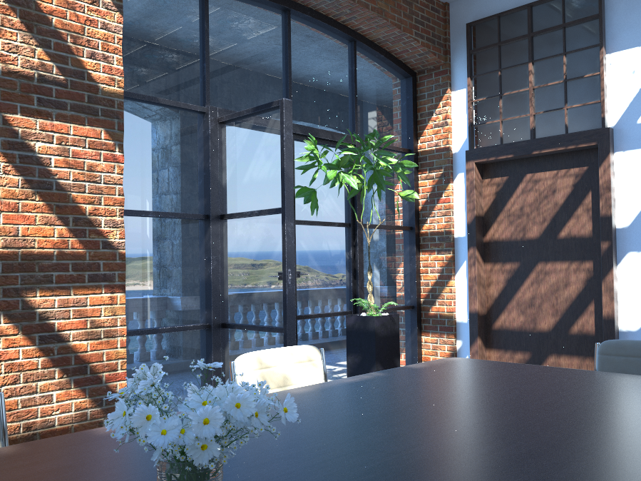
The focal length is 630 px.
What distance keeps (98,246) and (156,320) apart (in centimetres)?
96

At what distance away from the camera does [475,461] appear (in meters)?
1.51

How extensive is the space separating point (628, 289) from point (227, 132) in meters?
3.55

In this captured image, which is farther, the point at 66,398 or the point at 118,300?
the point at 118,300

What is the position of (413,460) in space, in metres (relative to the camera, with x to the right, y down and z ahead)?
(0.23, 0.54, 1.53)

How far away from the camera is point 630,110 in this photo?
528cm

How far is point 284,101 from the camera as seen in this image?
438cm

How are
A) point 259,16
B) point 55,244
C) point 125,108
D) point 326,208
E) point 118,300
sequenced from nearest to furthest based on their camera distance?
point 55,244 → point 118,300 → point 125,108 → point 259,16 → point 326,208

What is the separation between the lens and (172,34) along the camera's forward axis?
474 cm

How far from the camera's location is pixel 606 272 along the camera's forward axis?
531cm

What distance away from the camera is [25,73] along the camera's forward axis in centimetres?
350

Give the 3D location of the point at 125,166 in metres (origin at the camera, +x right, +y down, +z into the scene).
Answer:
(-1.36, -0.51, 4.42)

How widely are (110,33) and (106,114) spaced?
501 millimetres

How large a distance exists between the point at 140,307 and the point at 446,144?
3.59 meters

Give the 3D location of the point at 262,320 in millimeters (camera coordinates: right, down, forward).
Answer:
(-416, 574, 4547)

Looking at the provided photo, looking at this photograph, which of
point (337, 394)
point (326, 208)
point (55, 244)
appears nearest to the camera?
point (337, 394)

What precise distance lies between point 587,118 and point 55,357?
4.61 metres

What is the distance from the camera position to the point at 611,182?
17.4ft

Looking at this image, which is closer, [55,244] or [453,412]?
[453,412]

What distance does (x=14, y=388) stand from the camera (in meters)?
3.38

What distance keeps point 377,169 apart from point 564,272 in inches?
76.8

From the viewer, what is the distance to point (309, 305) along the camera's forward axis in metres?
5.62

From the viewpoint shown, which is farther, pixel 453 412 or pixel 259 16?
pixel 259 16
